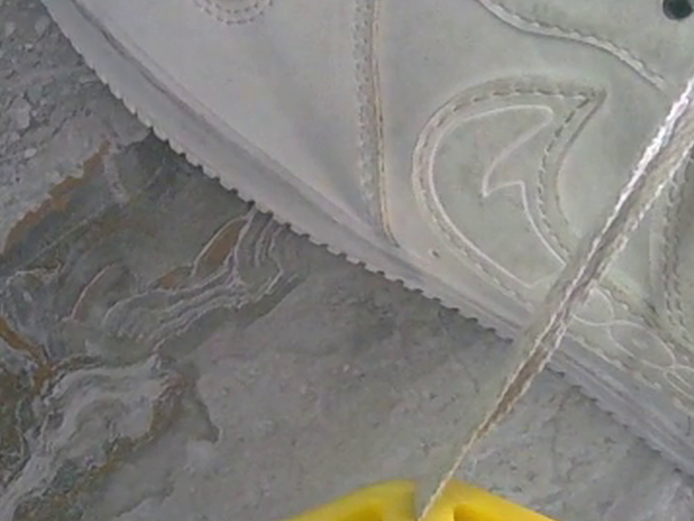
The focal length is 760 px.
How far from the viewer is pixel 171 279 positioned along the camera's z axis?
179 millimetres

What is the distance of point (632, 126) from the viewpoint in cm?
10.3

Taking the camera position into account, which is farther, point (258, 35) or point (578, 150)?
point (258, 35)

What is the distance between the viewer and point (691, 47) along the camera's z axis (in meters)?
0.10

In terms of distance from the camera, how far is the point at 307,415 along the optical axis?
0.18m

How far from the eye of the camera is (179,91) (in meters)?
0.15

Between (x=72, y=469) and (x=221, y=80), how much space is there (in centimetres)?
9.2

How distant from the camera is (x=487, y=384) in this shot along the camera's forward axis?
0.577 feet

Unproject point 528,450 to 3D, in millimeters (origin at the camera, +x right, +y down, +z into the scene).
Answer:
(42, 44, 175)

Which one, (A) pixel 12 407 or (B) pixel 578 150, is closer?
(B) pixel 578 150

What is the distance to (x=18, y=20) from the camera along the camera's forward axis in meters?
0.18

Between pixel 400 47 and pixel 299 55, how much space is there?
0.02m

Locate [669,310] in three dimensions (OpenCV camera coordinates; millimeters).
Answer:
(50, 8, 116)

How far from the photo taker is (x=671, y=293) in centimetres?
11.3

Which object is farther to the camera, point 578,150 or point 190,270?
point 190,270

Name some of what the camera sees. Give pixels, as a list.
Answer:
- thin white lace (609,221)

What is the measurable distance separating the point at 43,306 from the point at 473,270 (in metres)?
0.10

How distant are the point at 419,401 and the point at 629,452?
0.167ft
